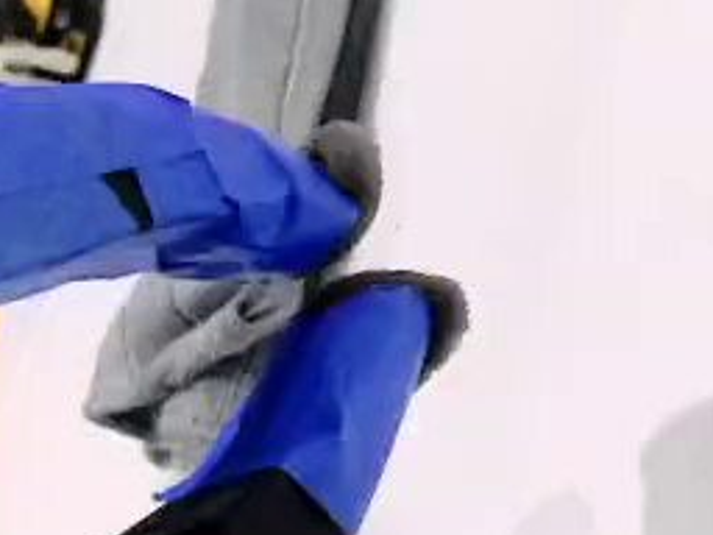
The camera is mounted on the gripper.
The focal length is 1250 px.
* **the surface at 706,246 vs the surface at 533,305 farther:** surface at 533,305
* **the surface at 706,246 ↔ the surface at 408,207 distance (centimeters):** 9.3
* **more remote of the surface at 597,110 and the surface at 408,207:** surface at 408,207
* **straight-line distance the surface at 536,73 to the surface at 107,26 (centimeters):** 41.3
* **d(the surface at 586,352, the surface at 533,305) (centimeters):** 1.9
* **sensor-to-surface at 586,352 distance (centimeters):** 18.7
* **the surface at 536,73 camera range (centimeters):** 22.0
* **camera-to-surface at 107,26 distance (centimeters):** 59.7
